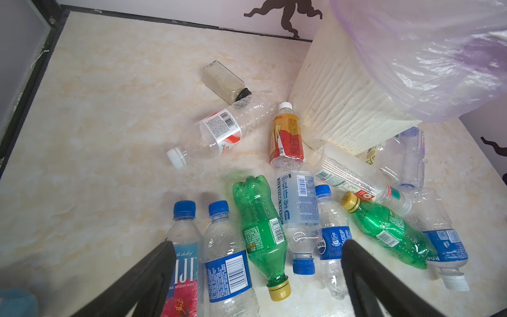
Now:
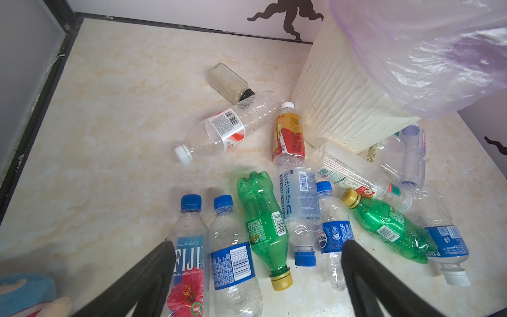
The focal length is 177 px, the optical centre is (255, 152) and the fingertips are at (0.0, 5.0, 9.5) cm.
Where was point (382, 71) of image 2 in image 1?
[386, 73]
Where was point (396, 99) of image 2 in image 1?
[400, 103]
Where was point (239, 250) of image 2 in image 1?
[235, 260]
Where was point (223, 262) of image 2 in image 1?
[218, 273]
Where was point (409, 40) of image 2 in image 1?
[417, 41]
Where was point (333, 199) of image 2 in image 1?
[332, 203]
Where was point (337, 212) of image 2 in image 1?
[336, 217]
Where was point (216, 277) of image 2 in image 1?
[211, 289]
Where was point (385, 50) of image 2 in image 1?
[391, 50]
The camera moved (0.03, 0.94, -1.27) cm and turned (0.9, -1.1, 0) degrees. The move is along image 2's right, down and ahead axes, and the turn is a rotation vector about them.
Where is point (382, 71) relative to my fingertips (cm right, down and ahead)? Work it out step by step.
Same point in image 1: (386, 73)
Lens distortion: small
Corrected for the turn = (386, 73) rotated by (-0.9, 1.1, 0) degrees = (390, 75)
Parallax in x = 390 - 382 = 8 px, too small to triangulate
Depth by eye: about 20.6 cm
Right of the camera: about 14.8 cm
Down from the camera: about -8.8 cm
Offset = (right, down, depth) - fingertips = (14.8, -8.8, 20.6) - (0.0, 5.0, 9.5) = (14.8, -13.8, 11.1) cm
Between the fingers? no
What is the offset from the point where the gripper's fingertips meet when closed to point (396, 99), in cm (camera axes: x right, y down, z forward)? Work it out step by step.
Same point in image 1: (400, 103)
Lens distortion: small
Corrected for the turn = (400, 103) rotated by (-0.9, 1.1, 0) degrees = (405, 105)
Parallax in x = 405 - 396 = 9 px, too small to triangulate
Depth by eye: about 21.5 cm
Right of the camera: about 17.1 cm
Down from the camera: about -6.0 cm
Offset = (right, down, depth) - fingertips = (17.1, -6.0, 21.5) - (0.0, 5.0, 9.5) = (17.1, -11.0, 12.0) cm
Between the fingers? no
